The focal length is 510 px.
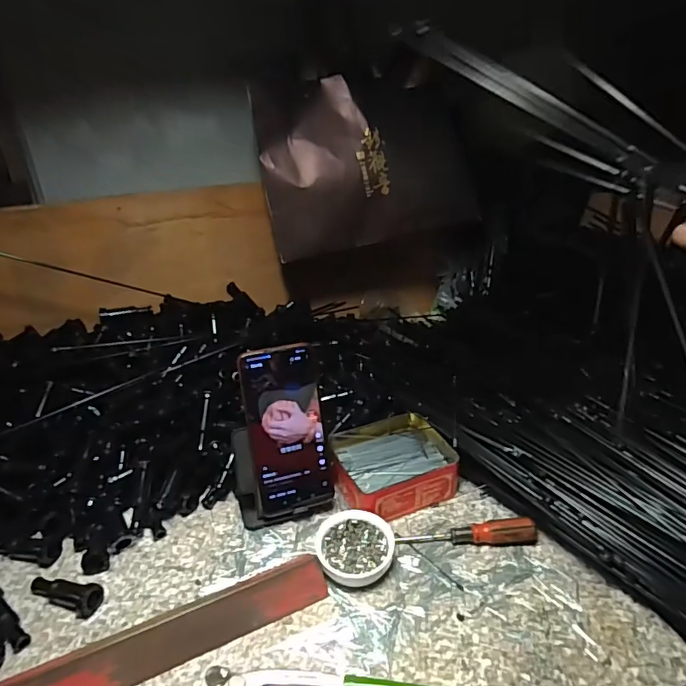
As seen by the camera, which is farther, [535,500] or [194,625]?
[535,500]

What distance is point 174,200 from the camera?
686 millimetres

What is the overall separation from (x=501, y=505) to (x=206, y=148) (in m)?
0.718

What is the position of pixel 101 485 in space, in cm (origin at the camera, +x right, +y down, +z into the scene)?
(-26.1, 15.4, 55.1)

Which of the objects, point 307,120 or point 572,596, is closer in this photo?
point 572,596

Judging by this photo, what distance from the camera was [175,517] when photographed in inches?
21.46

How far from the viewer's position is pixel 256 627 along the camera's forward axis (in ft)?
1.436

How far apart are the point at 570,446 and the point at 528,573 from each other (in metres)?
0.125

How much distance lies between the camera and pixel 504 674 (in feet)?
1.309

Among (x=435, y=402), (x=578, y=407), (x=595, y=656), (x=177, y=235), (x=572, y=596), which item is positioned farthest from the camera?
(x=177, y=235)

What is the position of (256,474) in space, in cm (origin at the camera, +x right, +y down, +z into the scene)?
(-8.7, 13.3, 51.5)

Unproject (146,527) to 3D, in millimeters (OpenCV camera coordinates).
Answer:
(-205, 192, 530)

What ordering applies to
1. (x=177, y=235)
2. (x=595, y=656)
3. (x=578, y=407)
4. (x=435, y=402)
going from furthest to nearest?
(x=177, y=235) > (x=435, y=402) > (x=578, y=407) > (x=595, y=656)

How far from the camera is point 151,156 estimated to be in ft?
2.665

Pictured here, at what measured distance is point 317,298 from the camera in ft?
2.802

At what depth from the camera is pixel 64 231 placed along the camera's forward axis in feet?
2.054

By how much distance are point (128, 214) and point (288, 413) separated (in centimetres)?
35.4

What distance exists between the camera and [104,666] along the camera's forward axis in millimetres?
392

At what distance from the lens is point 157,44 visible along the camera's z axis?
77.4 centimetres

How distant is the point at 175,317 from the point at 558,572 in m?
0.552

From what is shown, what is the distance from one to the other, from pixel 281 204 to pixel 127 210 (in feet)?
0.656

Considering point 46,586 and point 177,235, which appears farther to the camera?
point 177,235

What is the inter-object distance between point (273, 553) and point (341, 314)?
41.9 cm
